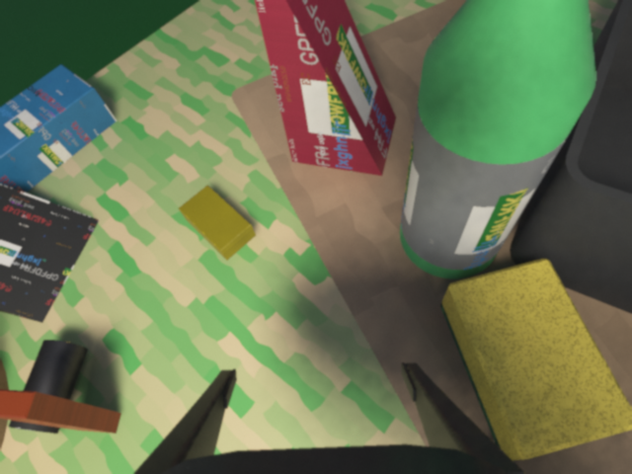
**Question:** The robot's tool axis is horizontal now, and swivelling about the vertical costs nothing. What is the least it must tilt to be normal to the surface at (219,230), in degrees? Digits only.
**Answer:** 90

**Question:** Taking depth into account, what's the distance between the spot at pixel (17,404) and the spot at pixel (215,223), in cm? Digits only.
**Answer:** 15

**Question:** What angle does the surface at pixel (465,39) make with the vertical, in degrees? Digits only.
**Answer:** 26

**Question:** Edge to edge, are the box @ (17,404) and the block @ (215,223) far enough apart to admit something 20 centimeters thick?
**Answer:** No

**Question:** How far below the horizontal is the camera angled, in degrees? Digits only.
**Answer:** 61

